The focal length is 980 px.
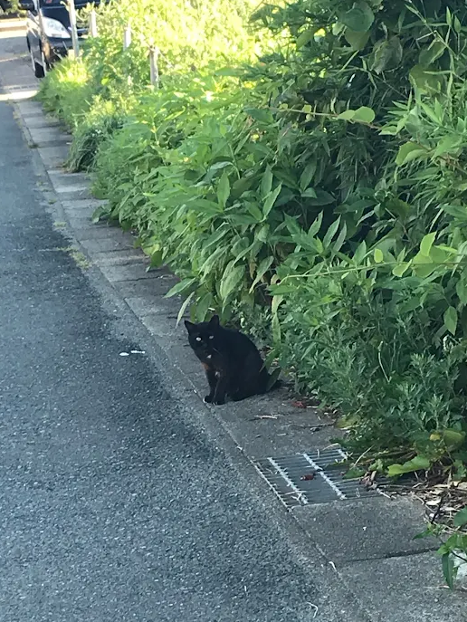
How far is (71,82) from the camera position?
48.2ft

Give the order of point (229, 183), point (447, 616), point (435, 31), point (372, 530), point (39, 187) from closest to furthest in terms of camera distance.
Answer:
point (447, 616) < point (372, 530) < point (435, 31) < point (229, 183) < point (39, 187)

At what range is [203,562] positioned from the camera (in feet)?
12.0

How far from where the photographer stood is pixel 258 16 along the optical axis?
5.23 metres

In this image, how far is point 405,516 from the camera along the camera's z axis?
3.85 m

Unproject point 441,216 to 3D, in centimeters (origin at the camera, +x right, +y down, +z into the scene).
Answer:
(95, -43, 445)

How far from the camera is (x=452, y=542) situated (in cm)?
318

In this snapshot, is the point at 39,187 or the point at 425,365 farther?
the point at 39,187

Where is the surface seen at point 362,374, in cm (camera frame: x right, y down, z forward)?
(56, 27, 420)

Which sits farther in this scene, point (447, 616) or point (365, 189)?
point (365, 189)

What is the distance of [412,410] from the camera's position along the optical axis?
4.04m

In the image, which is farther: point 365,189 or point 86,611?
point 365,189

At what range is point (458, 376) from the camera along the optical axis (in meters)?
4.12

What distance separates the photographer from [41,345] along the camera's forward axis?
20.5 feet

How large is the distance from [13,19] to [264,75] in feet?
115

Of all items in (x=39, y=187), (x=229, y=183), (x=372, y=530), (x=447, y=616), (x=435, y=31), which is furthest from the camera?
(x=39, y=187)

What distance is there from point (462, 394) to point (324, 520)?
0.87 metres

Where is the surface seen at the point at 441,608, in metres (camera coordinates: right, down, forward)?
(0.68, 0.98, 3.22)

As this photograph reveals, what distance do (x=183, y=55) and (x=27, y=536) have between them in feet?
21.5

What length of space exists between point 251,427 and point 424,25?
2114 mm

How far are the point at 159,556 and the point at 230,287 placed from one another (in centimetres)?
201

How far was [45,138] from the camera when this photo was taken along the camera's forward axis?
1432cm

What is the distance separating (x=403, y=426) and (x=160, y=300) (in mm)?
3178
